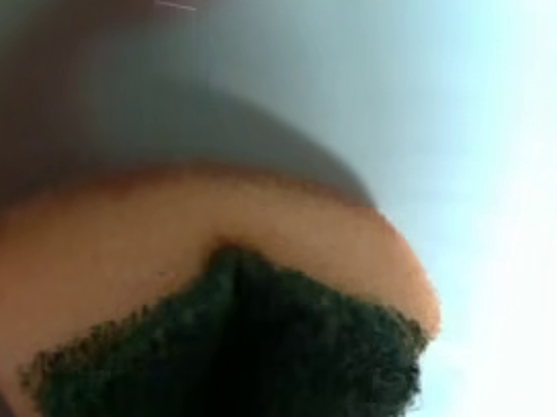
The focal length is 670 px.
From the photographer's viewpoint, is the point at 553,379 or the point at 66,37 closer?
the point at 66,37

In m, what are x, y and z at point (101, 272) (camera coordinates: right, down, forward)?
(-0.022, 0.008, 0.081)

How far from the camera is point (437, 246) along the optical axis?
0.339ft

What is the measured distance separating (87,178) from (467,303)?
0.201ft

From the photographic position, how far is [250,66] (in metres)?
0.09

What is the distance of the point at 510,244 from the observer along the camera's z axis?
10.7 centimetres

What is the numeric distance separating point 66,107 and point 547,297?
8.0cm

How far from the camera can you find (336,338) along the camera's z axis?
0.280 feet

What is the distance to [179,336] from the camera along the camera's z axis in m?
0.08

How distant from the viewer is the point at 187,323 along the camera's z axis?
80 millimetres

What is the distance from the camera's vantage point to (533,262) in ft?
0.36

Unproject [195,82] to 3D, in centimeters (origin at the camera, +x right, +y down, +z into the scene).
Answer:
(-1.1, -1.7, 8.8)

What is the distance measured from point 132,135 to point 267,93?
19 millimetres

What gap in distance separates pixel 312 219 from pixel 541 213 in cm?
4.0

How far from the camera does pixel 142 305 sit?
0.08m

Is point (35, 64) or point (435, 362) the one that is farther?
point (435, 362)

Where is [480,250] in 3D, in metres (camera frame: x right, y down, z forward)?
(0.031, 0.007, 0.106)

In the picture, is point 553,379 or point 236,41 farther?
point 553,379

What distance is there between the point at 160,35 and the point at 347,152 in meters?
0.03

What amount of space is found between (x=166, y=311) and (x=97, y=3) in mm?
40

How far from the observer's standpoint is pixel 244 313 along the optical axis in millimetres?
81
